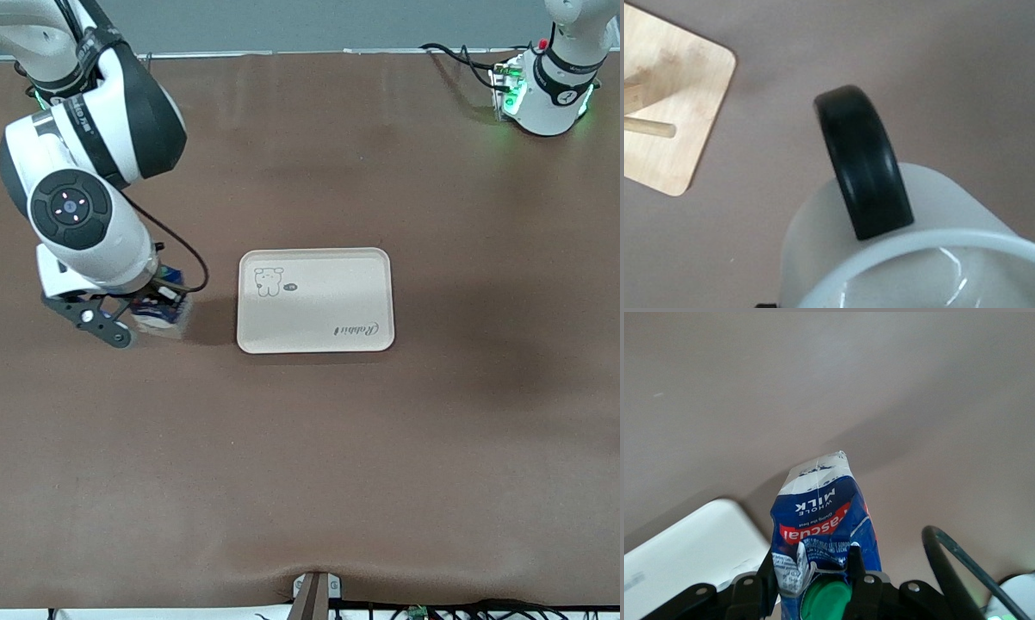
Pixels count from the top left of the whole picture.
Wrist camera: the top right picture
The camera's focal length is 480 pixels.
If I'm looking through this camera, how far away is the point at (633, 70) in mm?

455 millimetres.

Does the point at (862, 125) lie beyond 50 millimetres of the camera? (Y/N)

Y.

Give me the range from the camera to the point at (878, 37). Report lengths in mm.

463 millimetres.

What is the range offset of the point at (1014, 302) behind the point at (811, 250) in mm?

32 millimetres.

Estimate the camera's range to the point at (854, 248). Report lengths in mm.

118 millimetres.

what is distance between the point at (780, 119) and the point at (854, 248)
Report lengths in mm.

369 millimetres.

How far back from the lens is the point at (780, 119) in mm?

479 millimetres.

